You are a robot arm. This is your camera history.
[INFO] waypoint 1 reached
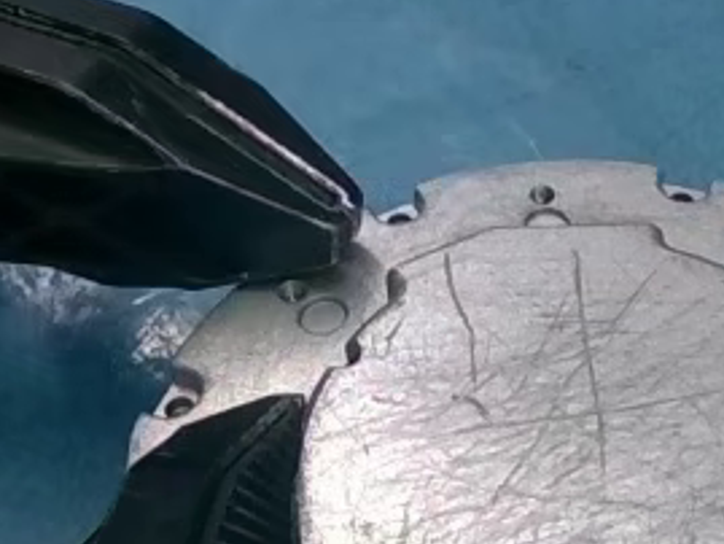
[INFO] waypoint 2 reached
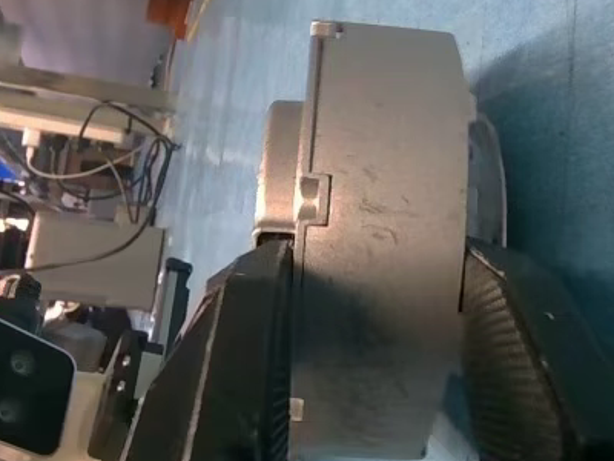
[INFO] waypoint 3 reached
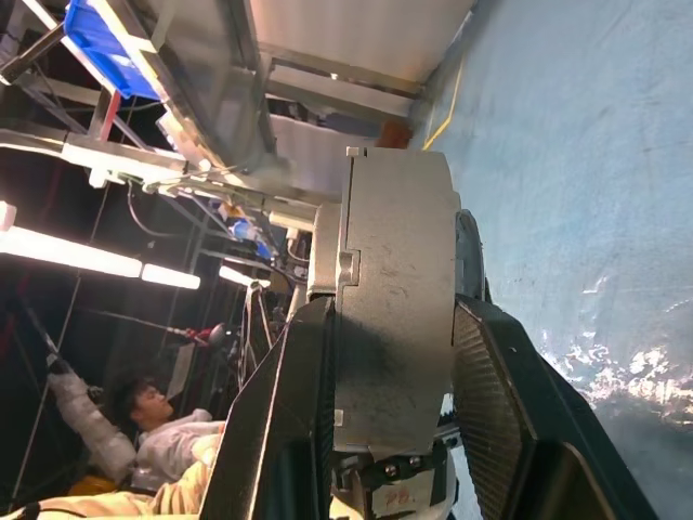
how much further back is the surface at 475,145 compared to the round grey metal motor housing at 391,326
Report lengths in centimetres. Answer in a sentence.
Behind the round grey metal motor housing at 391,326, at a greater camera distance, sits the surface at 475,145, by 39.3 cm.

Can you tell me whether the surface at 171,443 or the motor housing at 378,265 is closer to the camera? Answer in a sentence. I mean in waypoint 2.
Between the surface at 171,443 and the motor housing at 378,265, the lens is nearest to the surface at 171,443.

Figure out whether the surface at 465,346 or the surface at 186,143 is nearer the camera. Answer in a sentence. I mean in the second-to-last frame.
Of the surface at 186,143 and the surface at 465,346, the shallower in depth is the surface at 465,346.

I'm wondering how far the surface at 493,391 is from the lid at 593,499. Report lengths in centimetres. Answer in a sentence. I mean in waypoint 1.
A straight line from the lid at 593,499 to the surface at 493,391 would be 1.5 cm long.

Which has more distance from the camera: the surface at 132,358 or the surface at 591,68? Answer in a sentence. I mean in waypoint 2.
Measured from the camera, the farther of the surface at 591,68 and the surface at 132,358 is the surface at 132,358.

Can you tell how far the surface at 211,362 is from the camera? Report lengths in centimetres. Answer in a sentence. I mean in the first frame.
Seen from the camera, the surface at 211,362 lies at a depth of 11.2 cm.

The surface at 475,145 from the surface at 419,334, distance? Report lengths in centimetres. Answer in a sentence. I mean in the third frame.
The surface at 475,145 and the surface at 419,334 are 44.2 cm apart.

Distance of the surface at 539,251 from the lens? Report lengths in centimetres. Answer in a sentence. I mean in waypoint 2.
Along the camera's viewing axis, the surface at 539,251 is 12.2 cm out.

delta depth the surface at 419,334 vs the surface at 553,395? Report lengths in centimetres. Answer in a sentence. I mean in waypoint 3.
From the viewpoint, the surface at 419,334 is farther than the surface at 553,395 by approximately 2.6 cm.

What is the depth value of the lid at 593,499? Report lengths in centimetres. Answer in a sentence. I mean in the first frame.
The lid at 593,499 lies at roughly 9.0 cm from the camera.

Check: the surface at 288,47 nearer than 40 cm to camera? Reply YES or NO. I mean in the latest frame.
NO.

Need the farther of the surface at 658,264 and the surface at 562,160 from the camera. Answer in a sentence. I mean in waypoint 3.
Between the surface at 658,264 and the surface at 562,160, the greater distance from the camera belongs to the surface at 562,160.

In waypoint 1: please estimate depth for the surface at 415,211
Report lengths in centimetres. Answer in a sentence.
The range from the camera to the surface at 415,211 is 12.0 cm.

